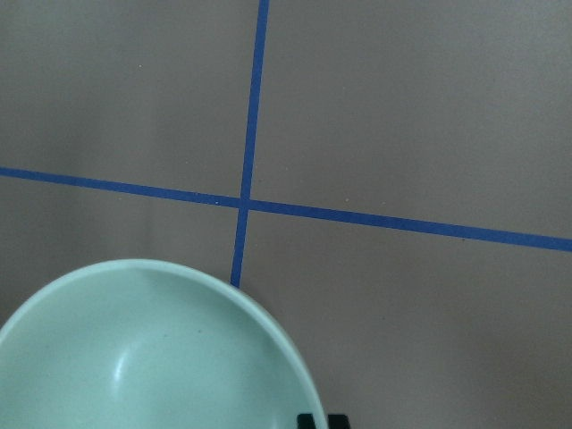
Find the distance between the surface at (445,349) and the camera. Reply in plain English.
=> 14 in.
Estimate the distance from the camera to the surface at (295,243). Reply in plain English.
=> Somewhere near 15 in.
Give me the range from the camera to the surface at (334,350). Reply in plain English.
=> About 15 in from the camera.
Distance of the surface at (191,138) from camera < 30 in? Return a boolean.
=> True
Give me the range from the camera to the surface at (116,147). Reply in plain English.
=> Close to 17 in.
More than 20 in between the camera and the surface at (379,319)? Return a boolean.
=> False
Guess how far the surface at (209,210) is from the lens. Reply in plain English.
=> Looks like 16 in.
